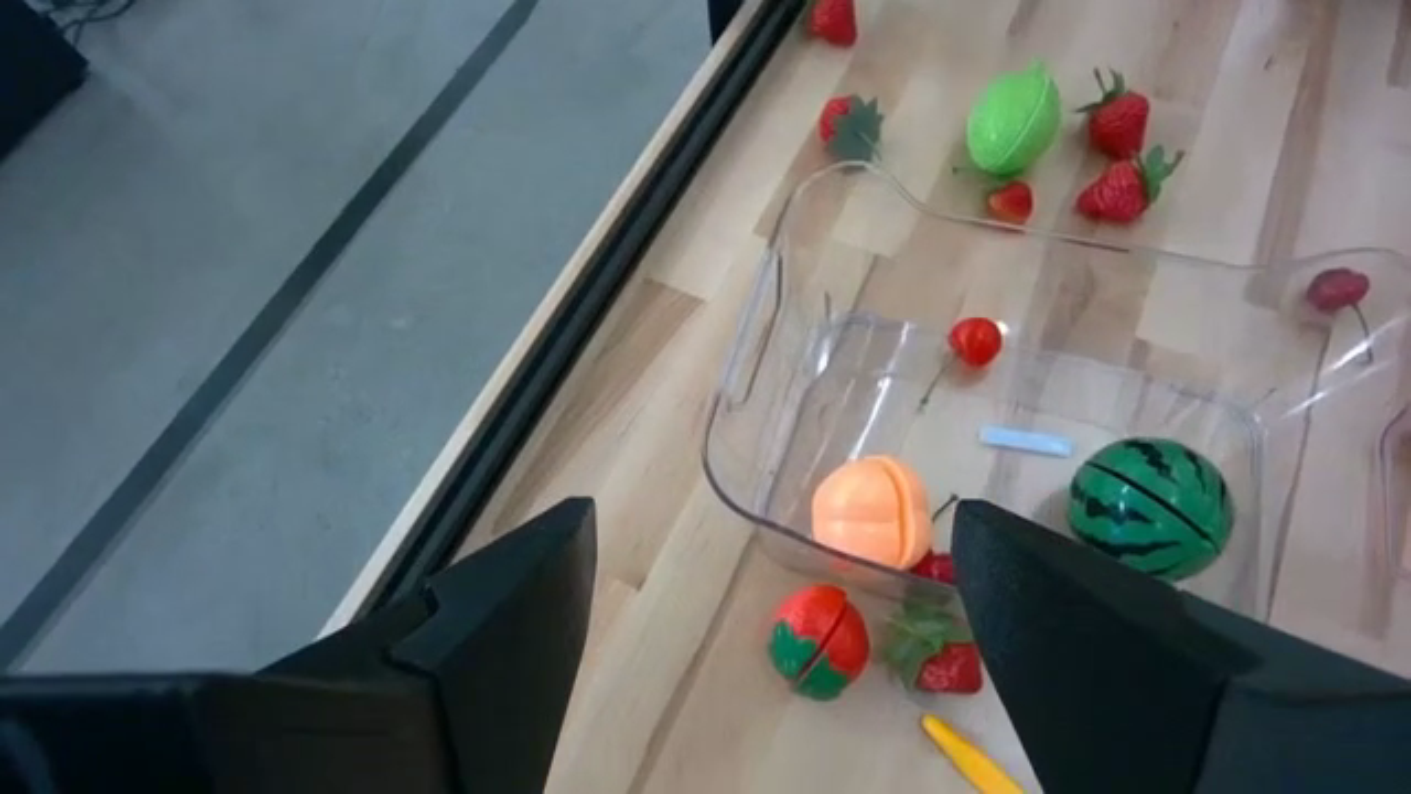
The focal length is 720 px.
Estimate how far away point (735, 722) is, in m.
0.32
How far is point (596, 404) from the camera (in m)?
0.40
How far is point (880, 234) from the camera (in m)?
0.42
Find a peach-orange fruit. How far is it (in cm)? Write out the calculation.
Position in the image: (871, 508)
Edge pixels: (817, 487), (930, 525)
Size in the image = sqrt((930 - 817)^2 + (525 - 487)^2) = 119 px
Actual size ≈ 5.1 cm
Depth = focal length * actual size / size in the image = 720 * 5.1 / 119 = 30.9 cm
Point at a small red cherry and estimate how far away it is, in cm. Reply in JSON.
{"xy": [975, 340], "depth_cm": 36.8}
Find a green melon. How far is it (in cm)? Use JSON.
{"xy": [1147, 501], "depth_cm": 28.9}
